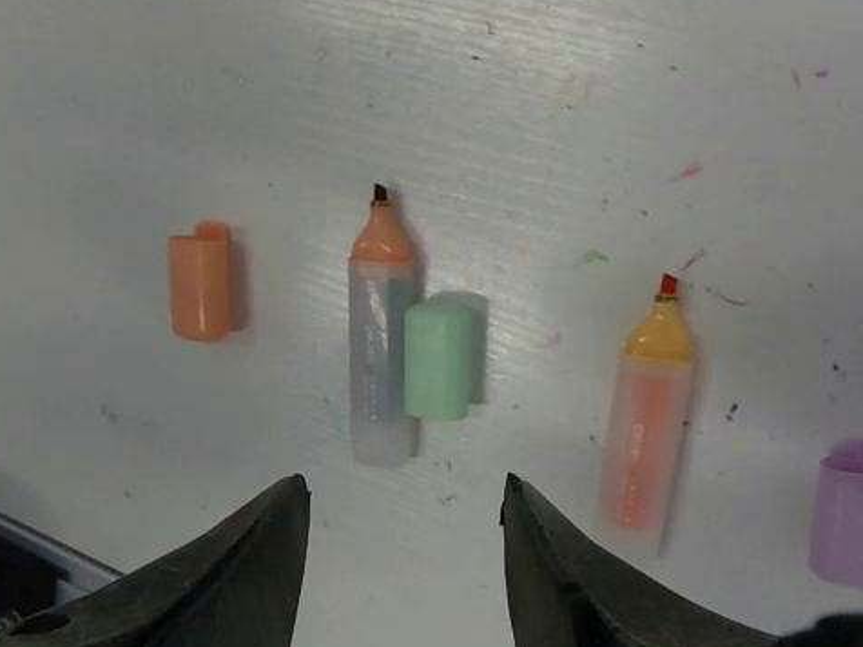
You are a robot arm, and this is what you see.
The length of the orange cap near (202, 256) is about 4.6 centimeters.
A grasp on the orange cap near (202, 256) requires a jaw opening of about 2.3 centimeters.
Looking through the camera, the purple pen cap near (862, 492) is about 21.4 centimeters away.
